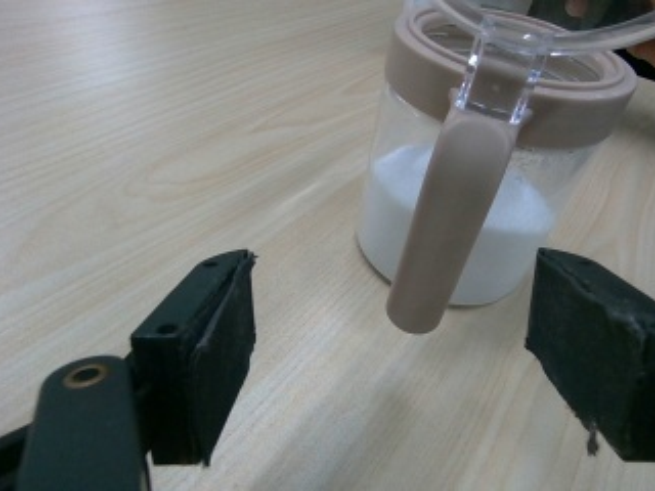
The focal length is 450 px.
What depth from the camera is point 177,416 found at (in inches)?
2.72

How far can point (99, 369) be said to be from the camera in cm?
6.8

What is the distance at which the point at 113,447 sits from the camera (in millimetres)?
53

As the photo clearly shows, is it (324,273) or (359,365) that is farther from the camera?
(324,273)

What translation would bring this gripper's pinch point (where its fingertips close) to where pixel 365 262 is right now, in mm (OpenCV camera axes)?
(-1, 0, 79)

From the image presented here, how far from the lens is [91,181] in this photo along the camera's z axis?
21.3cm

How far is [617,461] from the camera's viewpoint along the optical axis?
13.6cm

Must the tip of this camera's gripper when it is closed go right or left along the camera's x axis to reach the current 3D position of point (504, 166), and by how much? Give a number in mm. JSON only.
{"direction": "right", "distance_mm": 24}

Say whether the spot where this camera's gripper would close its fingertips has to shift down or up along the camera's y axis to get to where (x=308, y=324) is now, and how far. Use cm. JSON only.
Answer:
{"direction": "down", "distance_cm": 2.2}

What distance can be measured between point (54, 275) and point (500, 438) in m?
0.168

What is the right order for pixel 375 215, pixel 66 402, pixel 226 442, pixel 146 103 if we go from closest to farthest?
1. pixel 66 402
2. pixel 226 442
3. pixel 375 215
4. pixel 146 103

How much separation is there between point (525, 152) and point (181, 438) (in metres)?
0.112

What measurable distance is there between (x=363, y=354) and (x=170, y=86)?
0.735ft

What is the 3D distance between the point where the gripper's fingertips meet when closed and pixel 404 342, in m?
0.059

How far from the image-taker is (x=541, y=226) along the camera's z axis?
0.153 metres

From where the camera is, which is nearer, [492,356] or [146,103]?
[492,356]

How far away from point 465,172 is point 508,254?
67 millimetres

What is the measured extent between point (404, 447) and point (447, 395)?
2.4 centimetres

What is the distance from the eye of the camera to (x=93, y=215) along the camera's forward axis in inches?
7.72

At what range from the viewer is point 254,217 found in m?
0.206

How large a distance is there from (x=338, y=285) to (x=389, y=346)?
0.111 ft

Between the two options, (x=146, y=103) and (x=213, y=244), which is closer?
(x=213, y=244)

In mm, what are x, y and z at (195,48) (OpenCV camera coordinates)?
(-99, -149, 342)

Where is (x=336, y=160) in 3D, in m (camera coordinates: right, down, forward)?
(0.006, -0.047, 0.248)

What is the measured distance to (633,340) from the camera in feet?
0.213

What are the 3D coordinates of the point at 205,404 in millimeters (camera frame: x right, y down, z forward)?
(-19, 26, 73)

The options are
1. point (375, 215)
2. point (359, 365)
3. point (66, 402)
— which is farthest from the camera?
point (375, 215)
